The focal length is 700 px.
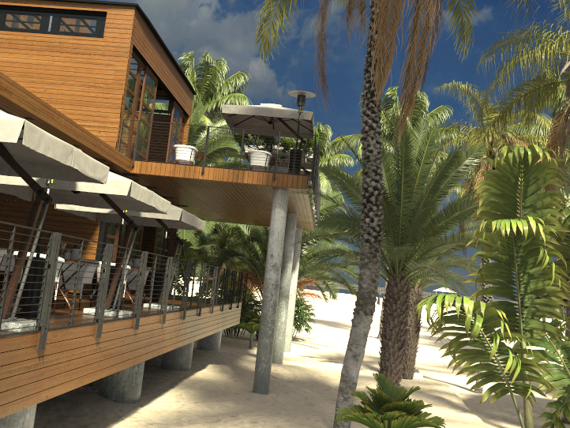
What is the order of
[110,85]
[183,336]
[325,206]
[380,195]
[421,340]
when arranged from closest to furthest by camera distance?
[380,195]
[183,336]
[110,85]
[325,206]
[421,340]

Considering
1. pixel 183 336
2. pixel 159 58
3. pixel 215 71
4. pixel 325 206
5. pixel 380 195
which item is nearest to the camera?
pixel 380 195

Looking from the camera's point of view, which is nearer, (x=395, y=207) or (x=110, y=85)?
(x=395, y=207)

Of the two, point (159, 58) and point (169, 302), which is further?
point (159, 58)

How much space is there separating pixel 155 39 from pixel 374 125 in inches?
334

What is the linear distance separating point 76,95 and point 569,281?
39.5ft

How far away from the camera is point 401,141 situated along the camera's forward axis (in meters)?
14.7

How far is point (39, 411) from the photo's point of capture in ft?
37.2

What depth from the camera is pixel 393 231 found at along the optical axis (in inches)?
562

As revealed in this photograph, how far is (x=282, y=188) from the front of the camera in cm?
1666

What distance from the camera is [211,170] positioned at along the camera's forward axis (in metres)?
16.6

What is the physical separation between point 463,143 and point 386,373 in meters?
10.9

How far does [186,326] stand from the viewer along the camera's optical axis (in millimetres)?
14382

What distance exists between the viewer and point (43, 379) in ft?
23.2

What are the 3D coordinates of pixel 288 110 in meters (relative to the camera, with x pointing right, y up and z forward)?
(0.09, 2.67, 17.91)

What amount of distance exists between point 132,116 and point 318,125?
39.1 m

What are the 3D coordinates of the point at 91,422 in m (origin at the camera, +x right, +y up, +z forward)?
(-3.11, -3.33, 11.27)

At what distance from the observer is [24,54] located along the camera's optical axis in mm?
16905

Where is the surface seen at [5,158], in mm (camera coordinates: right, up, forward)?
(-2871, 571, 7087)

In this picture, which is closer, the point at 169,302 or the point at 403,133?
the point at 403,133

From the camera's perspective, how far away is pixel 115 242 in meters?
17.8

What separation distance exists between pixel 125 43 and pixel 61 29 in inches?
69.5

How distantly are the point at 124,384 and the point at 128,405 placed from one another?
0.53 meters
